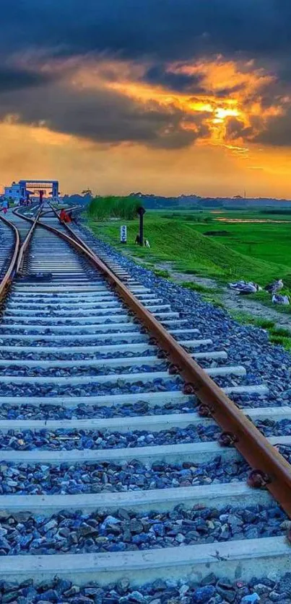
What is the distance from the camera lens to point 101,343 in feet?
21.8

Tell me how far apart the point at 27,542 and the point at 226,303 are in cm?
797

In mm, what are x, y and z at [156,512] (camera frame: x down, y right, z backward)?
(1044, 54, -3205)

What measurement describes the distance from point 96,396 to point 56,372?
2.75 ft

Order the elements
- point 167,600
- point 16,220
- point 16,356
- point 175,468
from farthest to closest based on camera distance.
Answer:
1. point 16,220
2. point 16,356
3. point 175,468
4. point 167,600

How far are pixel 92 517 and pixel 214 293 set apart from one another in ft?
28.3

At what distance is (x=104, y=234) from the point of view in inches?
973

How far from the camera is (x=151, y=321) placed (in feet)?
23.1

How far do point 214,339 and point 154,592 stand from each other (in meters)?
4.47

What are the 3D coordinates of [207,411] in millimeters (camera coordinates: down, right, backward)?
(746, 421, -4379)

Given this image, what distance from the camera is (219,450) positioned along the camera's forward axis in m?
3.83

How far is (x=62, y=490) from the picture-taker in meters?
3.41

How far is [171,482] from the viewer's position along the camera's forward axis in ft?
11.5

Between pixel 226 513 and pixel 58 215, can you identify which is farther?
pixel 58 215

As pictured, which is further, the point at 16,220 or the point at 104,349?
the point at 16,220

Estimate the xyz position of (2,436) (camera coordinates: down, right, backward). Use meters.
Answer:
(0.86, -0.91, -4.11)

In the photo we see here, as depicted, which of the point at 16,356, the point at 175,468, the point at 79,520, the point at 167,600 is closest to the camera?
the point at 167,600

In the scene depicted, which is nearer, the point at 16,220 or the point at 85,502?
the point at 85,502

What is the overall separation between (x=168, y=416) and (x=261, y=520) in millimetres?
1366

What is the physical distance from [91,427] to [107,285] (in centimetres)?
647

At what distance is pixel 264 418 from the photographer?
14.6 feet

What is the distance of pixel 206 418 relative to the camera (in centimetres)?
434

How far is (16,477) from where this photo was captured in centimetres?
357
